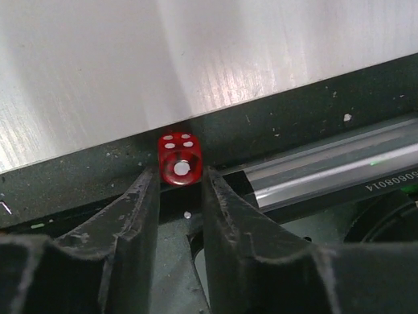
How far should the hand move laterally to line up with the dark rail @ (340, 112)? Right: 7.3 cm
gripper pushed 1.3 cm where it points... still short of the dark rail @ (340, 112)? (Y/N) Y
